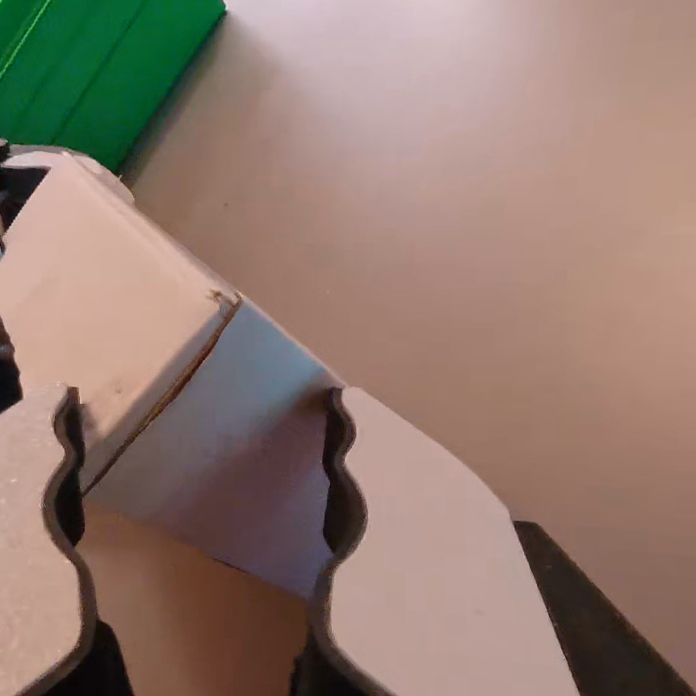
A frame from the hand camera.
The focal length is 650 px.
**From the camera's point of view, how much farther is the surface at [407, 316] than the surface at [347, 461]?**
Along the optical axis, the surface at [407, 316] is offset behind the surface at [347, 461] by 5.7 in.

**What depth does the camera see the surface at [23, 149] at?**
Relative to the camera, the surface at [23, 149] sits at a depth of 12.5 in.

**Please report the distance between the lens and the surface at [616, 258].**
The surface at [616, 258] sits 8.5 in from the camera.

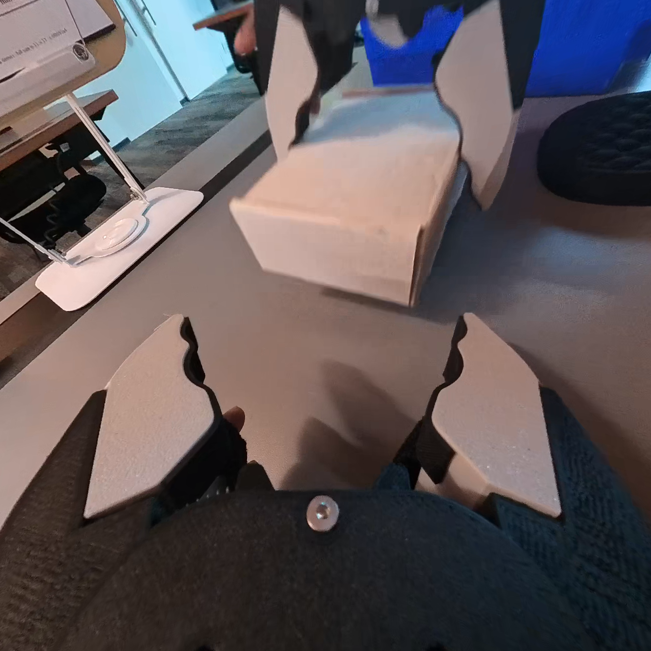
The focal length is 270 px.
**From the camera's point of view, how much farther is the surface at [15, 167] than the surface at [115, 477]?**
Along the optical axis, the surface at [15, 167] is offset behind the surface at [115, 477] by 42.7 in.

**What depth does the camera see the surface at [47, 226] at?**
Relative to the camera, the surface at [47, 226] sits at a depth of 52.2 in.

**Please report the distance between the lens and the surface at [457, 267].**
The surface at [457, 267] sits 7.9 in from the camera.

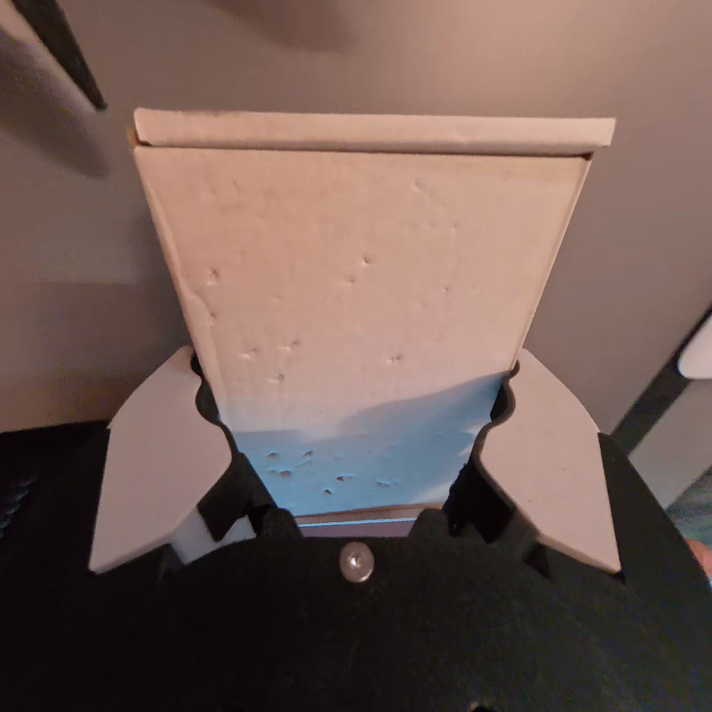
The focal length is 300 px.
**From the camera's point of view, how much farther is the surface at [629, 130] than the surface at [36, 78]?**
Along the optical axis, the surface at [629, 130] is offset behind the surface at [36, 78] by 1.7 in.

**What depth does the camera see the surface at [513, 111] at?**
Relative to the camera, the surface at [513, 111] sits at a depth of 5.5 in.

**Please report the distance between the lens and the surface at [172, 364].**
The surface at [172, 364] sits 4.1 in from the camera.

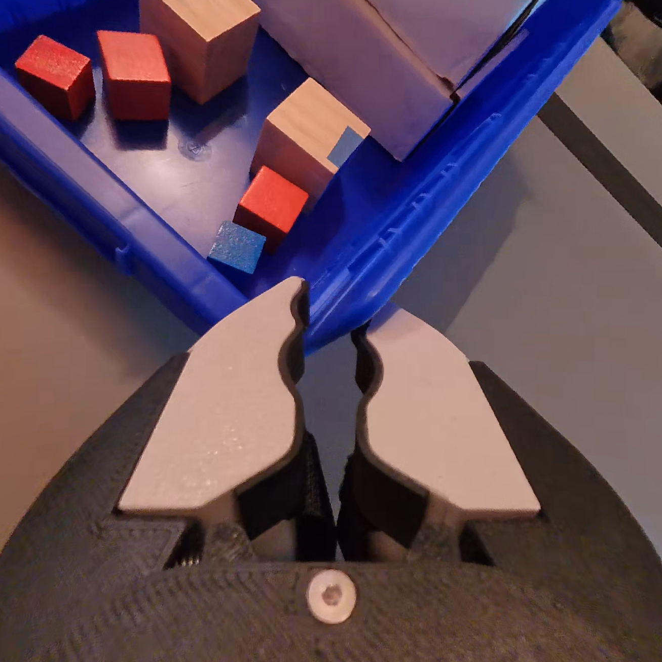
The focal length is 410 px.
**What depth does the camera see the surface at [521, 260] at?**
Relative to the camera, the surface at [521, 260] sits at a depth of 11.0 in.

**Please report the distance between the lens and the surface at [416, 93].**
The surface at [416, 93] sits 8.3 in from the camera.

